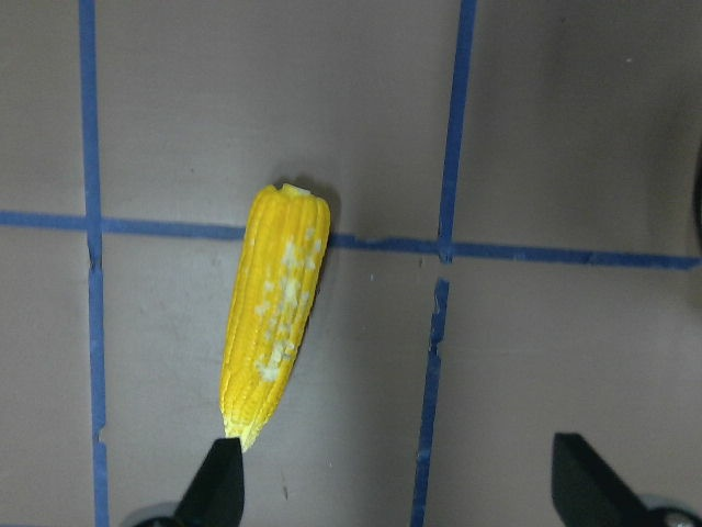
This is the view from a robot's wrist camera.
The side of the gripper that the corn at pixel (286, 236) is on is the left.
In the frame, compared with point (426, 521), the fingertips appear higher.
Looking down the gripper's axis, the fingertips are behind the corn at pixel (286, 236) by 5.8 inches.
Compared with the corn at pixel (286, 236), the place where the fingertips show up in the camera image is lower.
